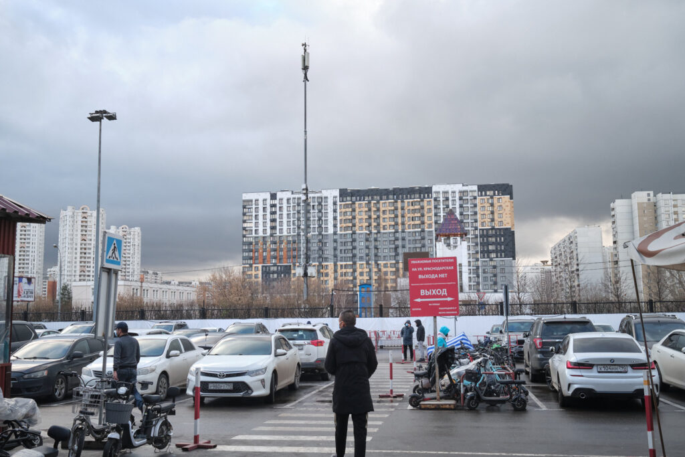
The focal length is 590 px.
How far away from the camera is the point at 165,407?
8.54 meters

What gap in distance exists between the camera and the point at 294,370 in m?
16.0

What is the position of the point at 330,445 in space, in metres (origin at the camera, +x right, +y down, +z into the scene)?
(-0.18, 3.30, 9.02)

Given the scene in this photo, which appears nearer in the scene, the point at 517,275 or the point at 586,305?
the point at 586,305

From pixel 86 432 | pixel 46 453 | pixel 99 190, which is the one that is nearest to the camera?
pixel 46 453

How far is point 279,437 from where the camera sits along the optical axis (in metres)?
9.69

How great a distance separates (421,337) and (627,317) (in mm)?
8179

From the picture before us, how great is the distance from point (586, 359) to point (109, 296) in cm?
911

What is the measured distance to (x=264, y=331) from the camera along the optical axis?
27.3 m

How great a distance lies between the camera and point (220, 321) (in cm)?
3878

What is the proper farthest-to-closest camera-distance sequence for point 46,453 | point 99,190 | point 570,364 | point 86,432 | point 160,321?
point 160,321, point 99,190, point 570,364, point 86,432, point 46,453

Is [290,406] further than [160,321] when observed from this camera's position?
No

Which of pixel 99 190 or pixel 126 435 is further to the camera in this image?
pixel 99 190

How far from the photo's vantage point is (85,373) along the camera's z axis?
46.6ft

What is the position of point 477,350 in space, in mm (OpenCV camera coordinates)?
(4339, 3900, 19016)

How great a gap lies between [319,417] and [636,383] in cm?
630

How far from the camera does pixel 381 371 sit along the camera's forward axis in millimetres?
22484

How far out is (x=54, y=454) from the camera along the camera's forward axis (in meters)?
6.15

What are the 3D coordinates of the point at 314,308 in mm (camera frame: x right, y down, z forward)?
(-1920, 5506, 41062)

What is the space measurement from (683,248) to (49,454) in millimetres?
6958

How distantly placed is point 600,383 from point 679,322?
917 cm

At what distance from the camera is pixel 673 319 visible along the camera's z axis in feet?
63.1

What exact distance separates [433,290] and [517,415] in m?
3.45
